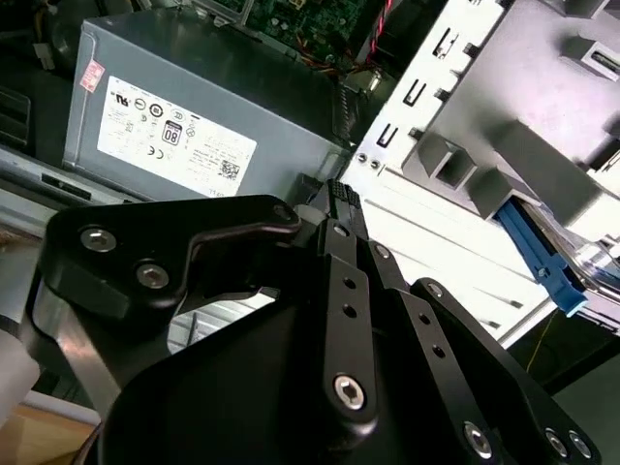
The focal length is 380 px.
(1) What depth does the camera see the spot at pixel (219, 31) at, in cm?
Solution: 26.7
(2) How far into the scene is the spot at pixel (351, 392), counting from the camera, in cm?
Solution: 6.5
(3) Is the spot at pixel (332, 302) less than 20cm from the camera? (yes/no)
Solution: Yes
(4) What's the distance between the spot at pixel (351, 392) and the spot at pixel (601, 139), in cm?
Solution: 39.2
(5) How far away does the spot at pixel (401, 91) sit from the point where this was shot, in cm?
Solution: 16.7
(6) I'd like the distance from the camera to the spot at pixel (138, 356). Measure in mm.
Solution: 69
